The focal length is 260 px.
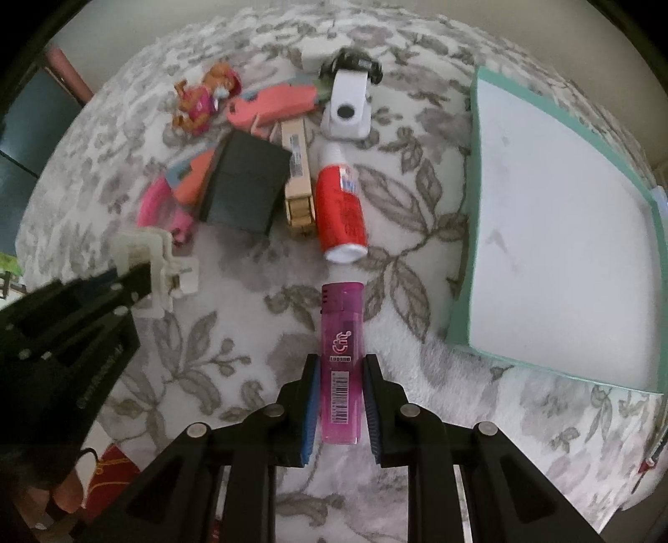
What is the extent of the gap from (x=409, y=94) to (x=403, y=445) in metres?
0.239

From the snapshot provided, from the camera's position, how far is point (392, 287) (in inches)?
5.45

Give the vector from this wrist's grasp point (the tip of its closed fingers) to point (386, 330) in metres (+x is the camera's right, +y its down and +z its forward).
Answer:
(0.025, -0.017, 0.006)

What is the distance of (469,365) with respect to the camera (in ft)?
0.420

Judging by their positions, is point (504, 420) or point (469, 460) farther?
point (504, 420)

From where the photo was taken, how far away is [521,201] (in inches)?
5.44

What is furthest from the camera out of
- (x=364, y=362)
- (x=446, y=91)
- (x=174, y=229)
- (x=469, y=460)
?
(x=446, y=91)

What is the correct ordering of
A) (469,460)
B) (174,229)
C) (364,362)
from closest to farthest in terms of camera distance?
(469,460)
(364,362)
(174,229)

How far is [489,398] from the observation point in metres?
0.124

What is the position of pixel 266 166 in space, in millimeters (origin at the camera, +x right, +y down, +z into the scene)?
(-38, -67, 119)

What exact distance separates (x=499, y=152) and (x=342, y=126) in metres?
0.122

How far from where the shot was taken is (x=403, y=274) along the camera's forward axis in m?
0.139

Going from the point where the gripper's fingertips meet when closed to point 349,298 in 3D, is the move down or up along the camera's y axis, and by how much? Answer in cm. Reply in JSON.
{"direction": "up", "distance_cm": 3.5}

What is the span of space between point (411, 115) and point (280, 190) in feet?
0.405

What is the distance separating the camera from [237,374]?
0.136 metres

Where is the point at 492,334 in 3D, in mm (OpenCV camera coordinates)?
(89, 23, 129)

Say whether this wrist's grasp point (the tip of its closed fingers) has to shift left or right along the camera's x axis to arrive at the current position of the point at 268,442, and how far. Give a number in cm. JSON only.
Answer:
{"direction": "left", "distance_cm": 2.2}

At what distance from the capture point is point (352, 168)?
152 millimetres

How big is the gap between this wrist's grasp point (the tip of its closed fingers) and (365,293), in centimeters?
4.1

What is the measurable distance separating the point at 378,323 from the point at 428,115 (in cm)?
16.5

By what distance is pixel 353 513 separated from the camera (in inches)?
4.56

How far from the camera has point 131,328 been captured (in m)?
0.074

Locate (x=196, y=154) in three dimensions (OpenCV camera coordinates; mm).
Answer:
(-93, -91, 130)

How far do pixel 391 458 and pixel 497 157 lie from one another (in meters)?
0.199

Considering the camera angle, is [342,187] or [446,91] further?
[446,91]

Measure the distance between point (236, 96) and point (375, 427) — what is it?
27.4 centimetres
